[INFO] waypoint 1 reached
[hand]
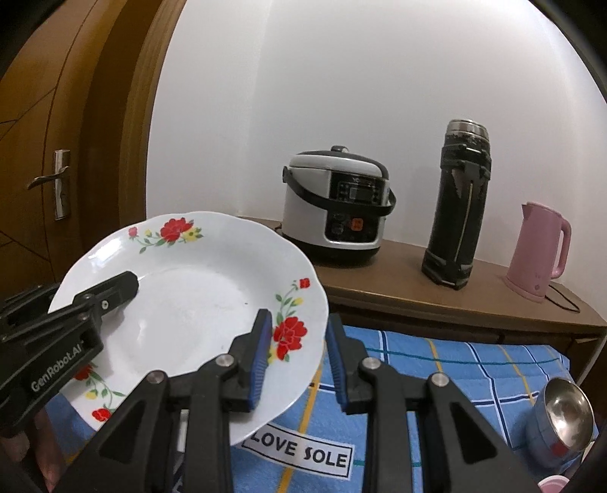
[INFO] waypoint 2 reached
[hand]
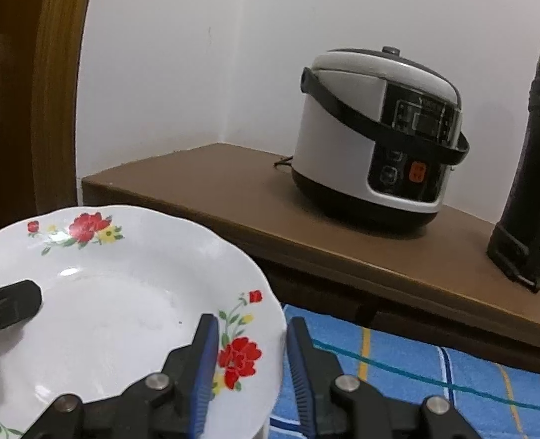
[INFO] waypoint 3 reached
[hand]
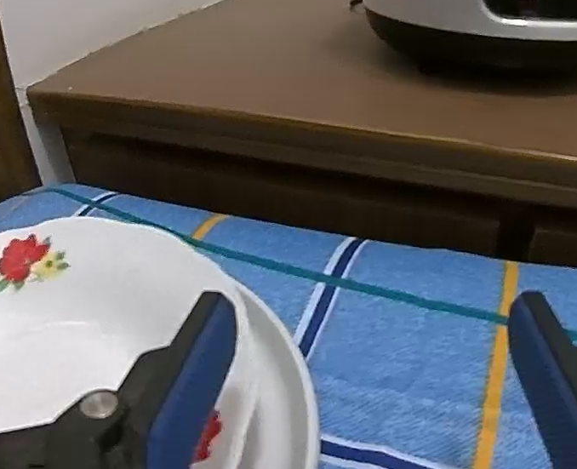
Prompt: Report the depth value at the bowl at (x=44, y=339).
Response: Approx. 0.215 m.

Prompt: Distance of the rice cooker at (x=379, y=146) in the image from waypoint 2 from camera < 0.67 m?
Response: Yes.

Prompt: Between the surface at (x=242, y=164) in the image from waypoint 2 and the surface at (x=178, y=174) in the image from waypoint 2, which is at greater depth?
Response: The surface at (x=242, y=164) in the image from waypoint 2.

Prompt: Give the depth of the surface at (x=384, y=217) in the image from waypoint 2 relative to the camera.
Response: Approx. 0.323 m.

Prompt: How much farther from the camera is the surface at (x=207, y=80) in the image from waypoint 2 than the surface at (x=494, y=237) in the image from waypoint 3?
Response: 0.289 m.

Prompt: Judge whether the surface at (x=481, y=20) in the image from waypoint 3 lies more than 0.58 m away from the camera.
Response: No.

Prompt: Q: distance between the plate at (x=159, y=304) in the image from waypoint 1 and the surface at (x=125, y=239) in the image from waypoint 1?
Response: Approx. 0.063 m.

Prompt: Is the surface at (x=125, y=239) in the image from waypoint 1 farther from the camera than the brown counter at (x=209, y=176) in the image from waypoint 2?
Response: No.

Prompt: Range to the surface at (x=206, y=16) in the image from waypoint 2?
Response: Approx. 0.473 m.

